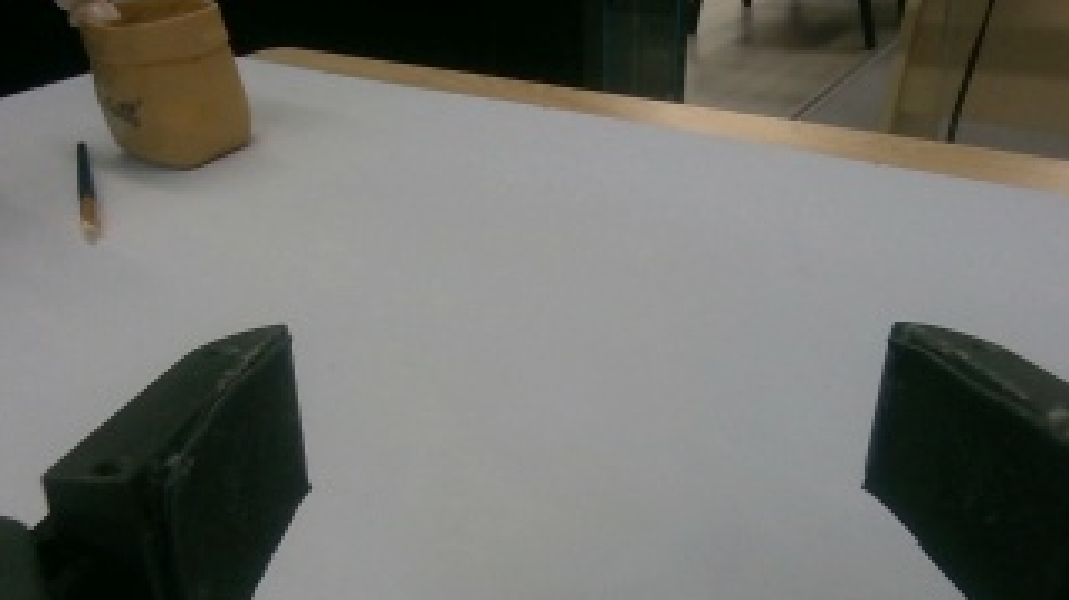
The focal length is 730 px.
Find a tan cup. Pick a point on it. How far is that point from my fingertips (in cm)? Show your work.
Where the fingertips would meet: pixel (592, 427), depth ≈ 11.2 cm
Tan cup: pixel (172, 102), depth ≈ 39.3 cm
Forward = object depth - fingertip depth = 39.3 - 11.2 = 28.1 cm
Right of the fingertips ≈ -20.6 cm
Down from the fingertips ≈ -16.0 cm
Distance = √(forward² + right² + down²) = √(28.1² + (-20.6)² + (-16.0)²) = 38.3 cm
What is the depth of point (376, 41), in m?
1.173
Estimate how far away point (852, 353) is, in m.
0.244
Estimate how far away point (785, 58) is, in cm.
295.5
